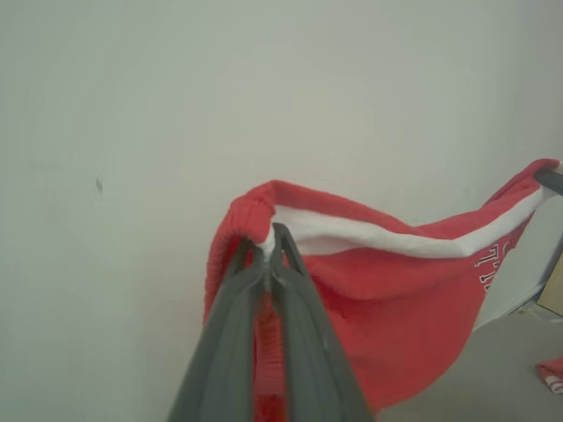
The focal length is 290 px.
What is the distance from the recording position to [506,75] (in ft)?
1.781

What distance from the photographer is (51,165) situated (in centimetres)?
18.9

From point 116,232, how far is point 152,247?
0.115 ft

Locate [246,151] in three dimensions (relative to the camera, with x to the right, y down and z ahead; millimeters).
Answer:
(-35, -59, 284)

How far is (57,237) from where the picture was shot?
8.01 inches

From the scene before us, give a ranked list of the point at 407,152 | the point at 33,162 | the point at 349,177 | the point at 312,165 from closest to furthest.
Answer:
the point at 33,162 < the point at 312,165 < the point at 349,177 < the point at 407,152

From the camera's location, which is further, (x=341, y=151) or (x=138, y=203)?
(x=341, y=151)

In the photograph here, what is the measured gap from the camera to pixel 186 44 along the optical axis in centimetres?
22.3

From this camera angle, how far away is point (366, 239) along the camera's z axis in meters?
0.152

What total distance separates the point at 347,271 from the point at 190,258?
0.180 metres

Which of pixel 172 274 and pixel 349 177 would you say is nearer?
pixel 172 274

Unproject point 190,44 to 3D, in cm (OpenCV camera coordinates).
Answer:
(-7.3, -13.4, 22.5)

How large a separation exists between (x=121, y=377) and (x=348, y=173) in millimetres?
358

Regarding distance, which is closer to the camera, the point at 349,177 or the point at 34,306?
the point at 34,306

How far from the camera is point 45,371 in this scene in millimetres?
224

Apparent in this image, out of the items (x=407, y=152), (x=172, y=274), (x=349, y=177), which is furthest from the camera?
(x=407, y=152)

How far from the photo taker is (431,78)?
433 millimetres

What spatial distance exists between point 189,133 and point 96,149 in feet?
0.246

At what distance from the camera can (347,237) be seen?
14.8 centimetres

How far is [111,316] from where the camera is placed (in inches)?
9.73

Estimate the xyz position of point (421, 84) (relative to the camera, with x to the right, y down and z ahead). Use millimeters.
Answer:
(198, -181, 424)

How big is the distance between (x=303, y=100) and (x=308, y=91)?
11 mm

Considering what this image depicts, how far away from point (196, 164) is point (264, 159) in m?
0.075
